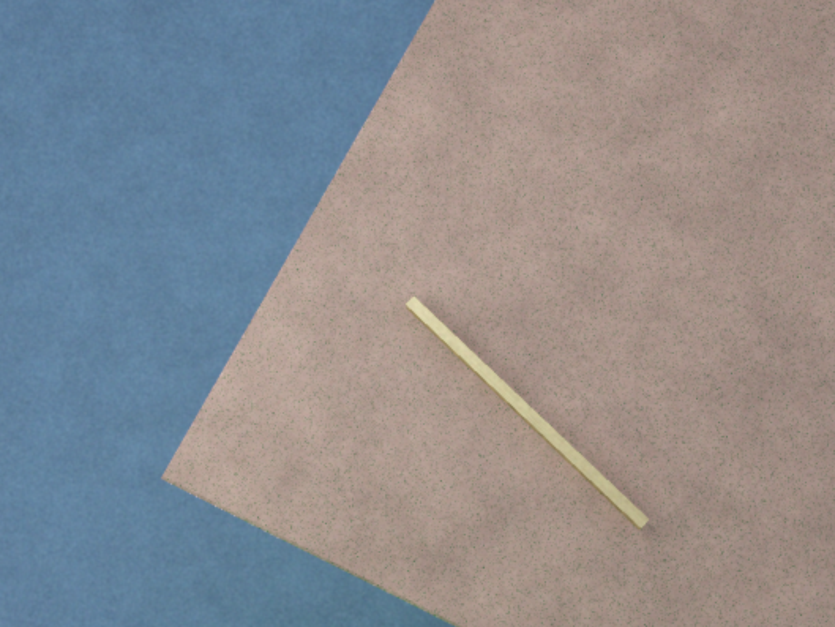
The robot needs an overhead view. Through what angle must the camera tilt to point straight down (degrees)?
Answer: 17°
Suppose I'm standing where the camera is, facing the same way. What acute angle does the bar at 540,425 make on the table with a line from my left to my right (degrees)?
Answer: 45°
